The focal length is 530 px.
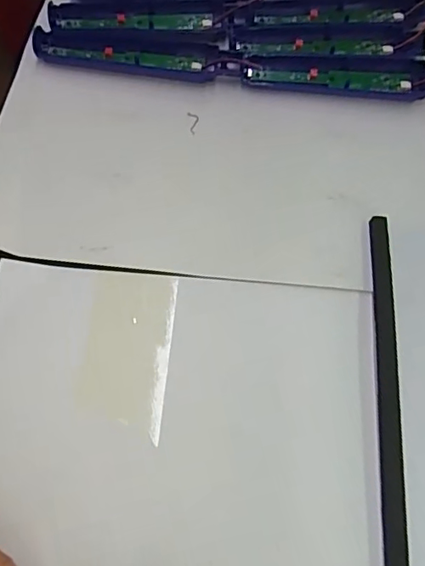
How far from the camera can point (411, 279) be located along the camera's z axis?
379 millimetres

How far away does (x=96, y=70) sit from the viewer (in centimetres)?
45.4

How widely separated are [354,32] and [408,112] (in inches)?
4.00

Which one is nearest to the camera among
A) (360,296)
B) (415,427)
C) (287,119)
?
(415,427)

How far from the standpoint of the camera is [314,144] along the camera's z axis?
0.43 metres

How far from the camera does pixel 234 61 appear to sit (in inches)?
17.74

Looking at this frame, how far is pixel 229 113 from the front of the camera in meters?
0.45

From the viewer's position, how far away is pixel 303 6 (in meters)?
0.50

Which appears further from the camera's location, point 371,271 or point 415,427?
point 371,271

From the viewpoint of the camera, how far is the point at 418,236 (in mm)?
397

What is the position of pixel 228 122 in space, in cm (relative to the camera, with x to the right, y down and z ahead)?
(1.3, -13.4, 44.3)

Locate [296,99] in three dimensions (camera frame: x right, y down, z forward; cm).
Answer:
(7.1, -15.7, 45.4)

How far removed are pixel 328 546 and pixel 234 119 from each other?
0.32 meters

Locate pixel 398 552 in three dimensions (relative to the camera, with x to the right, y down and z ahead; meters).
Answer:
(0.105, 0.152, 0.307)

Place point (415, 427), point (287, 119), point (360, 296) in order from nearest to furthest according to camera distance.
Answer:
point (415, 427) < point (360, 296) < point (287, 119)

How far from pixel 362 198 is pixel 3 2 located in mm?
1012

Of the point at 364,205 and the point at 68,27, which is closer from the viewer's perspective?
the point at 364,205

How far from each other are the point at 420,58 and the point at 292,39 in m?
0.11

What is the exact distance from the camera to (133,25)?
47.3 cm

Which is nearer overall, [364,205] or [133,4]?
[364,205]

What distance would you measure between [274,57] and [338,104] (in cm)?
7.4

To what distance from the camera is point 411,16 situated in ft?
1.61

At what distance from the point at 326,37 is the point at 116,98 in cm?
19.9
